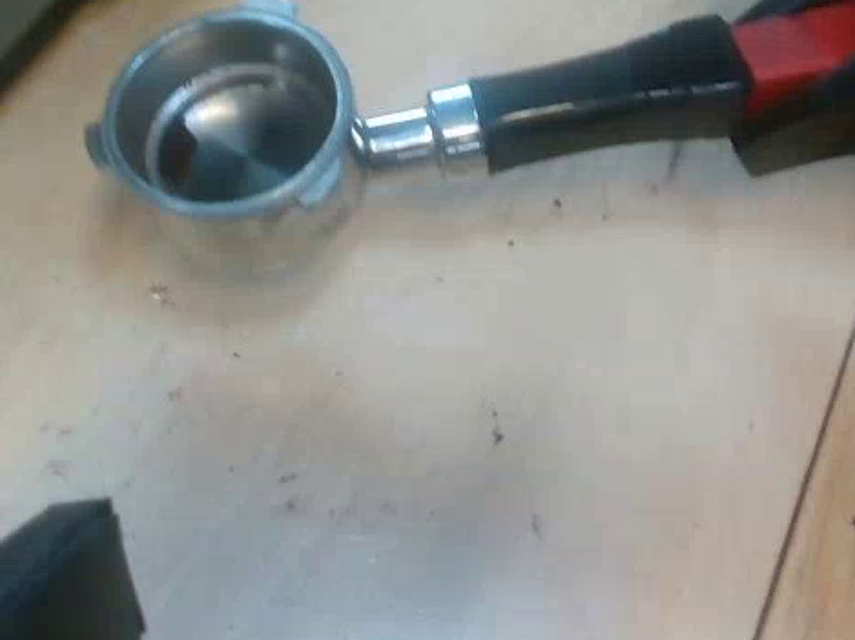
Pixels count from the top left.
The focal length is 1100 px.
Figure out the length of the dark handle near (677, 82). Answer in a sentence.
The physical length of the dark handle near (677, 82) comes to roughly 71 millimeters.
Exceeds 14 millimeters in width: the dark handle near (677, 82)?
yes
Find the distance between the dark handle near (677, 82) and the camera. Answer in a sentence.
From the viewpoint of this photo, the dark handle near (677, 82) is 283 millimeters away.
